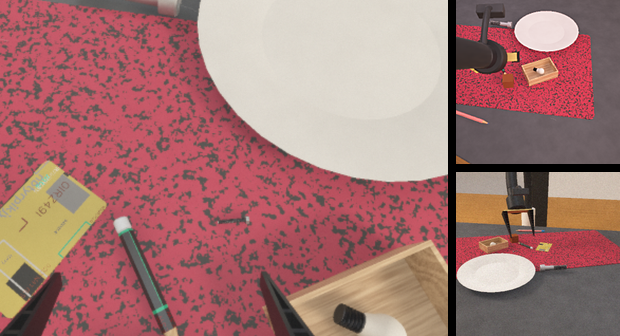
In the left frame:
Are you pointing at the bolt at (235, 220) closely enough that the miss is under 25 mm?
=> no
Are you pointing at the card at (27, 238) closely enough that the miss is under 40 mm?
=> no
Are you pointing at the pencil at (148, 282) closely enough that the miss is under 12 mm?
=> no
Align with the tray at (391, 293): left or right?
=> Right.
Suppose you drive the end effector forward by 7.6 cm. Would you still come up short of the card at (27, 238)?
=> no
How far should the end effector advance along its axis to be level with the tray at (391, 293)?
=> 0.028 m forward.
